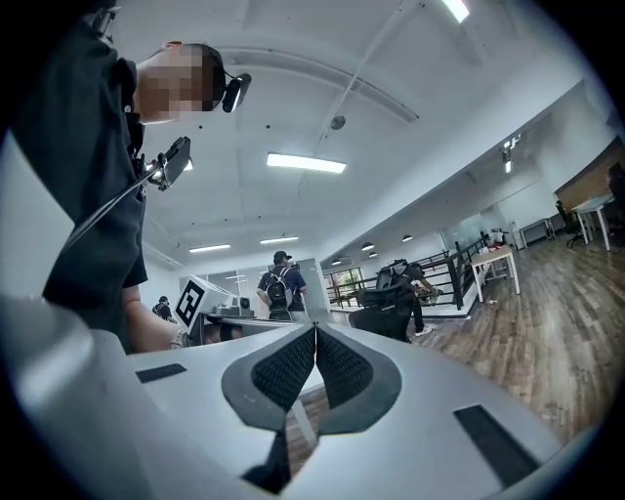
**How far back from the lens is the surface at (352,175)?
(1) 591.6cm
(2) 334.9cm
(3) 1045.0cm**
(2)

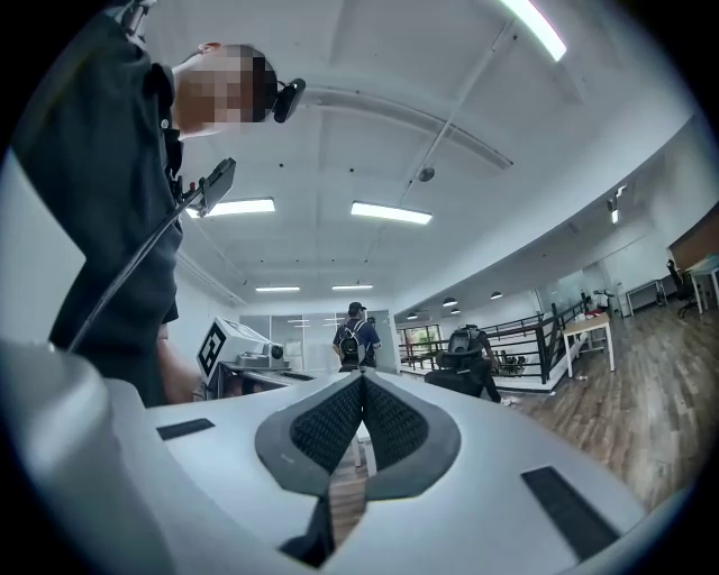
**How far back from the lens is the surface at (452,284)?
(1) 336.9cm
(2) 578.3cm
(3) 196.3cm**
(1)

